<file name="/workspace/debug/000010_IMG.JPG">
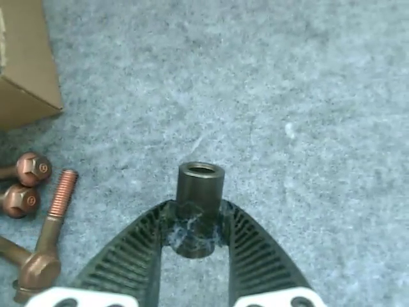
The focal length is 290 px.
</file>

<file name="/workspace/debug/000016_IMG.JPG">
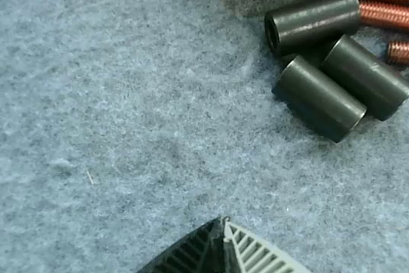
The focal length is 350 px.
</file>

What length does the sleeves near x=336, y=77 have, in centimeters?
~3.4 cm

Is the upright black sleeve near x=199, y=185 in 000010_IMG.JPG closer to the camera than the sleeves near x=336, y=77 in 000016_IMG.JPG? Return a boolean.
true

